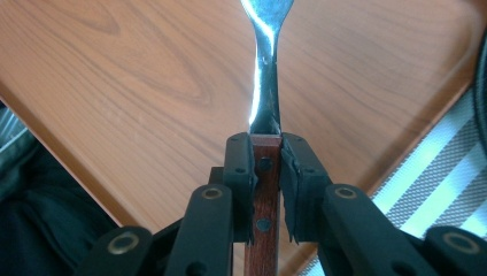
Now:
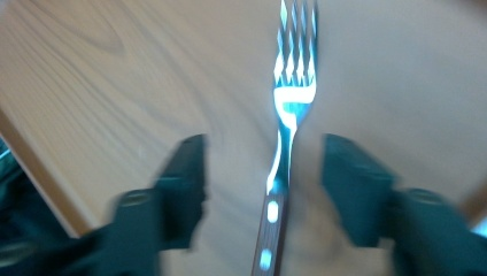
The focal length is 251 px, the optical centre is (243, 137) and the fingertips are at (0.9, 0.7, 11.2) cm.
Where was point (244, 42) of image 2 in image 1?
[224, 13]
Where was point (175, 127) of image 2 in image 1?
[170, 94]
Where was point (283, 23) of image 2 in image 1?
out of view
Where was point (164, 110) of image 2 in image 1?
[159, 80]
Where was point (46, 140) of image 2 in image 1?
[57, 116]
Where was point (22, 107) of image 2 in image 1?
[31, 88]
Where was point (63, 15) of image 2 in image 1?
[60, 2]
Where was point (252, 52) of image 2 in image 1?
[231, 22]
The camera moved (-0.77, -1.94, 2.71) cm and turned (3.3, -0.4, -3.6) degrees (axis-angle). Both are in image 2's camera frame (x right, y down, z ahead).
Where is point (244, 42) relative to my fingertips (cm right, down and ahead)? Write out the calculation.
In image 1: (224, 13)
Lens distortion: small
Without the rotation = (224, 13) rotated by (-3.3, 0.4, 3.6) degrees = (233, 30)
Shift in y = 30 - 42 = -12 px
Pixels from centre = 30 - 137 = -107 px
Depth = (focal length × move down - pixels from centre × move ahead) / shift = (251 × (-1.94) - (-107) × 2.71) / (-12) = (-486.94 - (-289.97)) / (-12) = -196.97 / (-12) = 16.4 cm
Right of the camera = (x - centre x) × depth / focal length = (244 - 243) × 16.4 / 251 = 0.1 cm
Down from the camera = (y - centre y) × depth / focal length = (42 - 137) × 16.4 / 251 = -6.2 cm
Offset = (right, down, depth) - fingertips = (0.1, -6.2, 16.4) - (0.9, 0.7, 11.2) = (-0.8, -6.9, 5.2) cm
Would the fingertips close on that exact spot? no
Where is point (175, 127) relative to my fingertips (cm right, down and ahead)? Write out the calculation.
In image 1: (170, 94)
Lens distortion: small
Without the rotation = (170, 94) rotated by (-3.3, 0.4, 3.6) degrees = (175, 104)
Shift in y = 104 - 127 = -23 px
Pixels from centre = 104 - 137 = -33 px
Depth = (focal length × move down - pixels from centre × move ahead) / shift = (251 × (-1.94) - (-33) × 2.71) / (-23) = (-486.94 - (-89.43)) / (-23) = -397.51 / (-23) = 17.3 cm
Right of the camera = (x - centre x) × depth / focal length = (175 - 243) × 17.3 / 251 = -4.7 cm
Down from the camera = (y - centre y) × depth / focal length = (127 - 137) × 17.3 / 251 = -0.7 cm
Offset = (right, down, depth) - fingertips = (-4.7, -0.7, 17.3) - (0.9, 0.7, 11.2) = (-5.6, -1.4, 6.1) cm
Would the fingertips close on that exact spot? no
